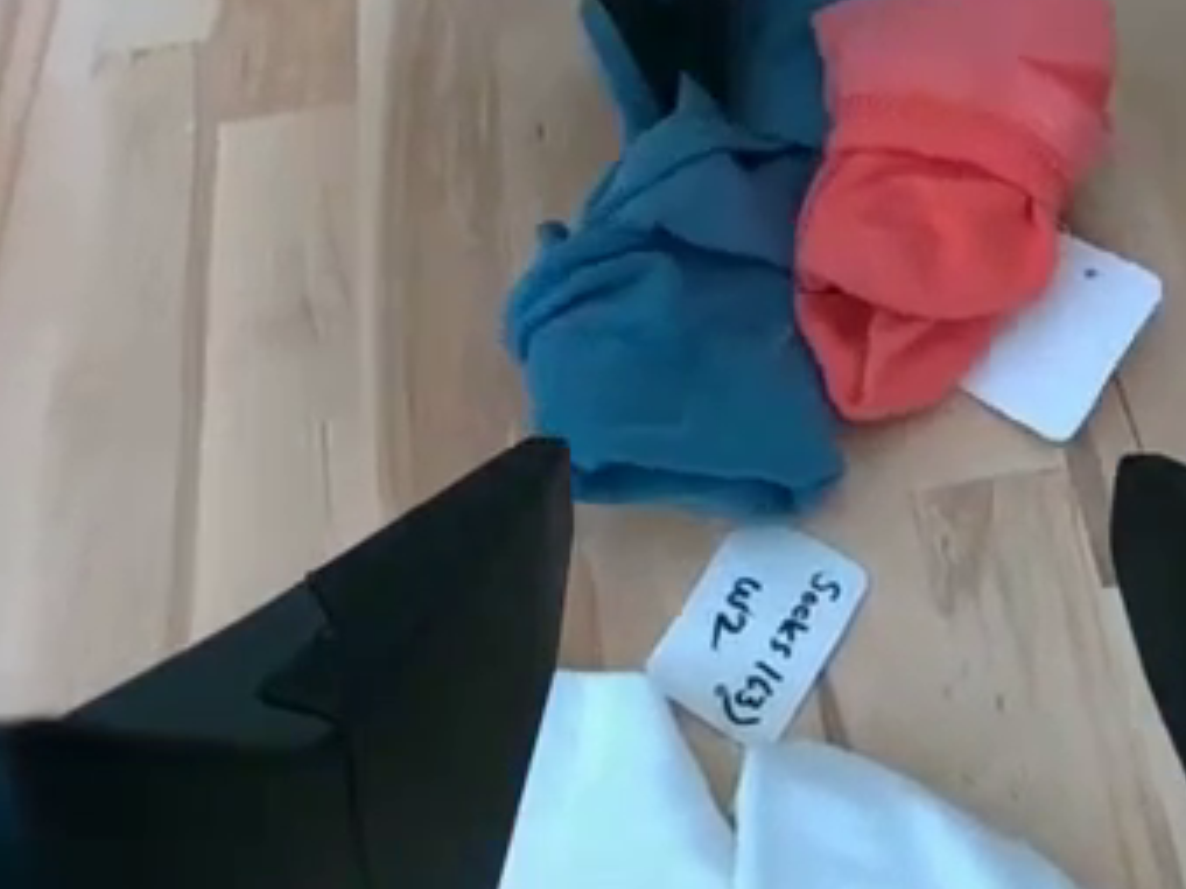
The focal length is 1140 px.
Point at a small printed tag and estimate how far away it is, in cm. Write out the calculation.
Location: (750, 642)
Endpoints: (703, 716), (814, 541)
Size in pixels = √((814 - 703)² + (716 - 541)²) = 207 px
Actual size ≈ 4.8 cm
Distance from the camera = focal length · actual size / size in pixels = 1140 · 4.8 / 207 = 26.4 cm
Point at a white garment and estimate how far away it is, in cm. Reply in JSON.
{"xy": [858, 852], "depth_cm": 22.2}
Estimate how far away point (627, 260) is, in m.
0.278
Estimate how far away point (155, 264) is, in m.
0.328
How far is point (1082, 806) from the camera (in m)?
0.249
